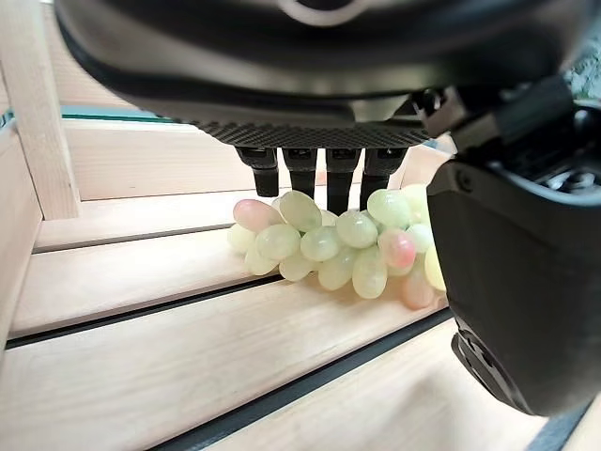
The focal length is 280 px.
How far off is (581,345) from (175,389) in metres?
0.125

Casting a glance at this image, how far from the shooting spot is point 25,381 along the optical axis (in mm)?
102

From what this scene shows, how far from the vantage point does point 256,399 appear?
0.109 m

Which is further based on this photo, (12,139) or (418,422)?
(12,139)

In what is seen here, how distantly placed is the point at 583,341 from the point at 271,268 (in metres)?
0.134

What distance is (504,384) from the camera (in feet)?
0.286

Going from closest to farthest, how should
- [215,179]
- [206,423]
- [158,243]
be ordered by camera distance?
[206,423]
[158,243]
[215,179]

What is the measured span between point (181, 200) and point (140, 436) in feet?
0.654

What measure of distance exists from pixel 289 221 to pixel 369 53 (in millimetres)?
120

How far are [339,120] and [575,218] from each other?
0.155ft

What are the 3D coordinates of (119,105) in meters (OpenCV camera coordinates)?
(-0.149, -0.098, 0.217)

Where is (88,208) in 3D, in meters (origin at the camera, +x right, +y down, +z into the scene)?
(-0.174, -0.021, 0.219)

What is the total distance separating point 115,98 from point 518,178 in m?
0.263

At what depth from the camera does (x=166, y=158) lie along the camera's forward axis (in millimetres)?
245

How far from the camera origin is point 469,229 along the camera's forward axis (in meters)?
0.066

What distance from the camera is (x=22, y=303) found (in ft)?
0.429

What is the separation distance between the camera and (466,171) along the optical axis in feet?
0.198

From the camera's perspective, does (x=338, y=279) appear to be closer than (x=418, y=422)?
No

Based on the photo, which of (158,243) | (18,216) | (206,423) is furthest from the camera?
(158,243)

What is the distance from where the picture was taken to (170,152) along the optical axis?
24.4cm

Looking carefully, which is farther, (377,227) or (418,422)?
(377,227)

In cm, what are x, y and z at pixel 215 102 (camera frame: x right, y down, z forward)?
(-2.0, -2.7, 5.9)

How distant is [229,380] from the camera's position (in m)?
0.112
